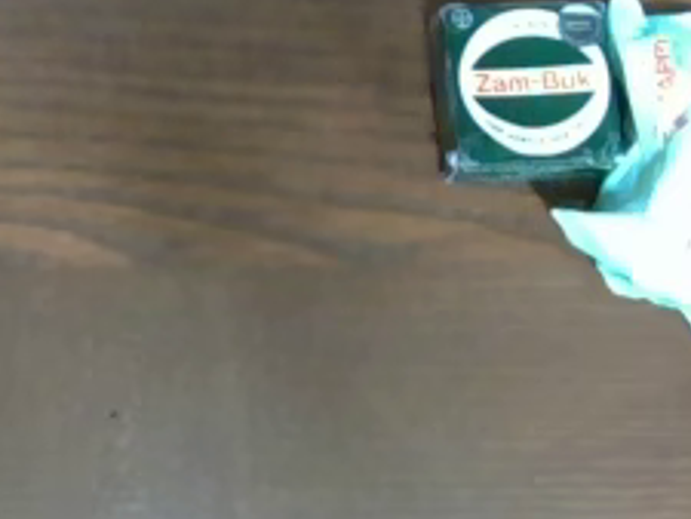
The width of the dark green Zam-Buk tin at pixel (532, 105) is 6.5 cm.
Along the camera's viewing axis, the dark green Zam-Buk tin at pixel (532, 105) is 36.1 cm out.
